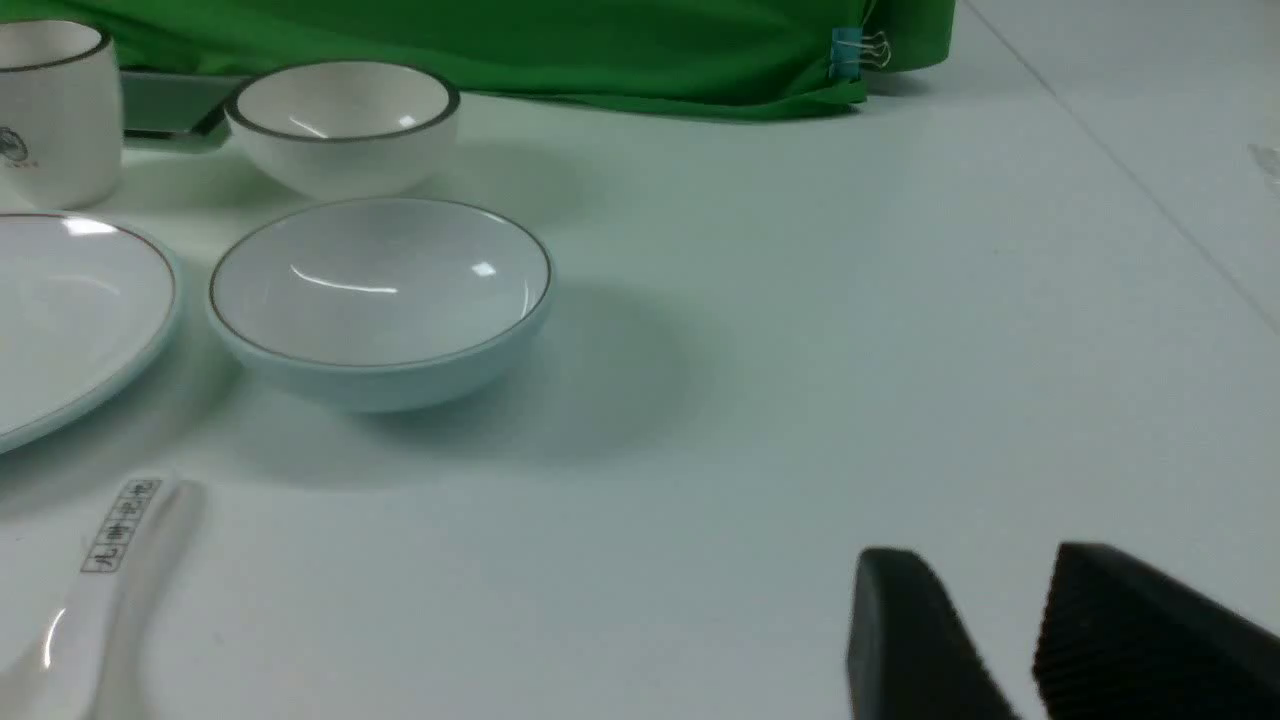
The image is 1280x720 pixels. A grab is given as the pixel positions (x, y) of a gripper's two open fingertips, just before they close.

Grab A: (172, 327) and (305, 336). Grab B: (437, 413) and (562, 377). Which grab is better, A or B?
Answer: A

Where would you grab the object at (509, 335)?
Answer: [[448, 310], [600, 303]]

